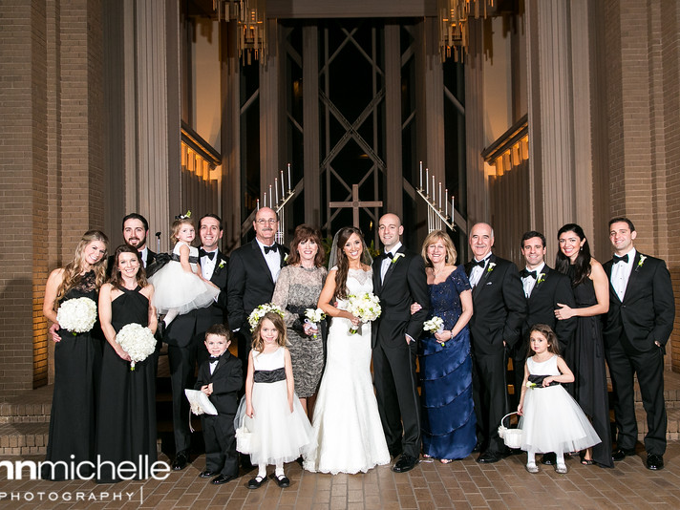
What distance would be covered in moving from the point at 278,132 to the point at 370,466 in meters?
10.6

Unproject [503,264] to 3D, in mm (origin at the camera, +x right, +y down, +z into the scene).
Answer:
(1505, 83, 5575)

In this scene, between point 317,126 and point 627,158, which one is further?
point 317,126

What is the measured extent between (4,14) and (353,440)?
23.2 feet

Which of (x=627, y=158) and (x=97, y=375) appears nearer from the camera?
(x=97, y=375)

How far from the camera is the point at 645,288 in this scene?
563 centimetres

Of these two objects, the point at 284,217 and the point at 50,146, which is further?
the point at 284,217

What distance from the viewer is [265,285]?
574cm

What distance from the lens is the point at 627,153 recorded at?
8.50 metres

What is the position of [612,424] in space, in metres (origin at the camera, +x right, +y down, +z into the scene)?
(2.86, 1.78, 6.39)

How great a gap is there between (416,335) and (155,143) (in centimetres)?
571

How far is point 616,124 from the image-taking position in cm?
866

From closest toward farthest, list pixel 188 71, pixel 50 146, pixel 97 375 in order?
pixel 97 375, pixel 50 146, pixel 188 71

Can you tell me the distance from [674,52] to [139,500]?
846 cm

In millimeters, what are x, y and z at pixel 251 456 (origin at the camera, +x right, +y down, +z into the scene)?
(-746, 1705, 5072)

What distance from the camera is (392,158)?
14999 mm

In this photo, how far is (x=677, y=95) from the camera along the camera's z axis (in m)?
8.16

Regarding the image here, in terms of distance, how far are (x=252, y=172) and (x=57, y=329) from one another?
33.4 ft

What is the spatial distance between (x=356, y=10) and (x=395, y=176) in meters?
3.96

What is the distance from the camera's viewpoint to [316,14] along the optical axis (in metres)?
14.0

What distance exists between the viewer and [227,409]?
527cm

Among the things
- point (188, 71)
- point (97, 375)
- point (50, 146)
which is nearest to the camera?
point (97, 375)

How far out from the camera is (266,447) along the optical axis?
4981 millimetres
